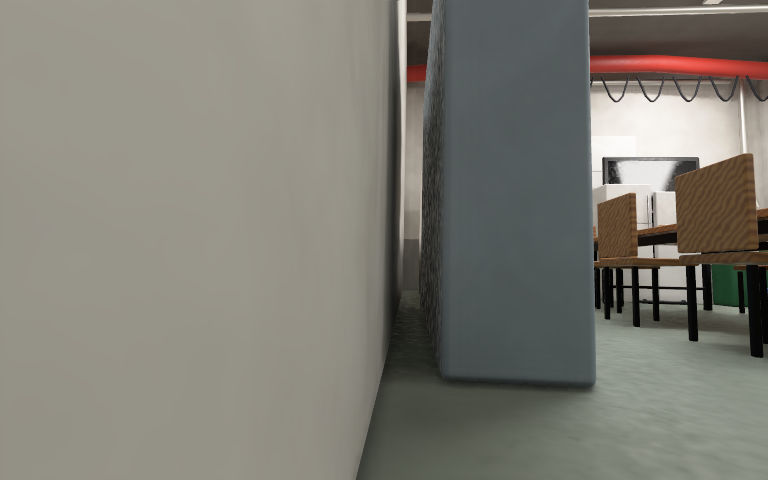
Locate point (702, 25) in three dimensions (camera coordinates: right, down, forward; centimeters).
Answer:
(462.5, -311.5, 531.0)

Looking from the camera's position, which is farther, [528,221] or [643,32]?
[643,32]

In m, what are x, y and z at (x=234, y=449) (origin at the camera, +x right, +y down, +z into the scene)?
(-0.074, 0.104, 0.182)

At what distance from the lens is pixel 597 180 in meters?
6.15

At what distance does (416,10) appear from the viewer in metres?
5.14

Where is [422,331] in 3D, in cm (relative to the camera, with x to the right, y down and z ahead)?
(23.0, 54.8, 218.9)

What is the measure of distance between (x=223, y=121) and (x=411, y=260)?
20.596ft

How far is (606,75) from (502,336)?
7.10 m

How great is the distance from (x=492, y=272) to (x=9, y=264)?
3.999 feet

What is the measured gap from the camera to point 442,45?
1395mm

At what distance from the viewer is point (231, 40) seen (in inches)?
6.73

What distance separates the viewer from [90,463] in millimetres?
98

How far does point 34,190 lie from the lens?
82 mm

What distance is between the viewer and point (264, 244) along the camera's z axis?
0.705 feet

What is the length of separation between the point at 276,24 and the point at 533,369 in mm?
1227

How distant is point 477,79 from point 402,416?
3.587 feet

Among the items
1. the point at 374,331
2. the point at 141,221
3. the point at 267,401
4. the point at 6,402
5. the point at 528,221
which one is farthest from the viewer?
the point at 528,221

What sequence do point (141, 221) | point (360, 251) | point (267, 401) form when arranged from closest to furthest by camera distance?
1. point (141, 221)
2. point (267, 401)
3. point (360, 251)

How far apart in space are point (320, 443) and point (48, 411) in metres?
0.33

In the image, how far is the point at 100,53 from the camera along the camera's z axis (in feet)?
0.33

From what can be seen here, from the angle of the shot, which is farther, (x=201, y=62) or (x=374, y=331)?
(x=374, y=331)

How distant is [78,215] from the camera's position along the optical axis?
3.68 inches

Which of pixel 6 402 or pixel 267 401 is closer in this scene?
pixel 6 402
